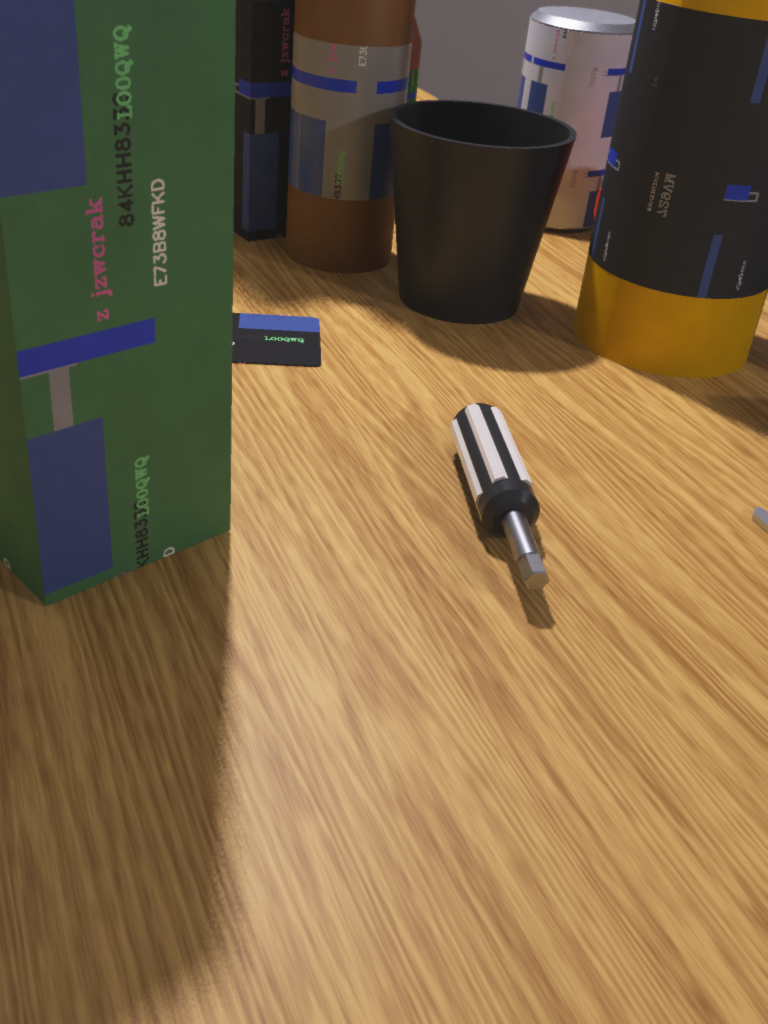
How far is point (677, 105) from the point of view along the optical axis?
43.5cm

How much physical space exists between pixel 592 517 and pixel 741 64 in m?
0.196

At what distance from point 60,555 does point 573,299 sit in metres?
0.349

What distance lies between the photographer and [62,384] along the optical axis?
0.923ft

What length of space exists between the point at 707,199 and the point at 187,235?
0.846 feet

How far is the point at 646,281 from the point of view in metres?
0.474

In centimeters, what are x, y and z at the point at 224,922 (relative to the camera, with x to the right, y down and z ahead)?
(-3.6, 9.2, 23.2)

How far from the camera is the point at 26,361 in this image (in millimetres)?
271

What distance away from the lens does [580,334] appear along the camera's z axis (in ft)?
1.700

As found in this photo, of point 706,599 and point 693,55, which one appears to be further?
point 693,55

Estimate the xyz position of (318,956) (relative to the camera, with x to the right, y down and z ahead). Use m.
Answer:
(-0.014, 0.097, 0.227)

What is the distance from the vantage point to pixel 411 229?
1.656 feet

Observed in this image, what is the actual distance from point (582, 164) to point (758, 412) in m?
0.236

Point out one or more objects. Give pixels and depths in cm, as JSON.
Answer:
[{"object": "cup", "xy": [472, 203], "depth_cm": 48.0}]

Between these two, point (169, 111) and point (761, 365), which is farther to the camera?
point (761, 365)

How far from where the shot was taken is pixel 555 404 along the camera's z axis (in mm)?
458

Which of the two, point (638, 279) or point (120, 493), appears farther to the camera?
point (638, 279)

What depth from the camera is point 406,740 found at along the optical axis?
28.2 centimetres
